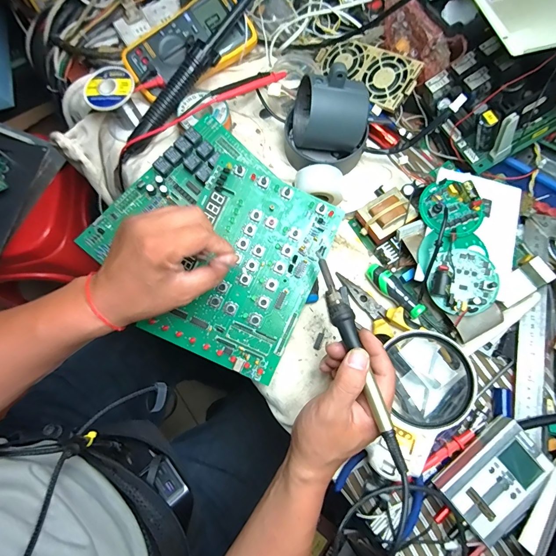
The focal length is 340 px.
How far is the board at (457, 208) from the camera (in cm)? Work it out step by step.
Opposite edges: (418, 207), (484, 207)
Real size ≈ 7.6 cm
Size in pixels = 484 - 418 = 66 px
Depth = focal length * real size / size in pixels = 340 * 7.6 / 66 = 39.2 cm
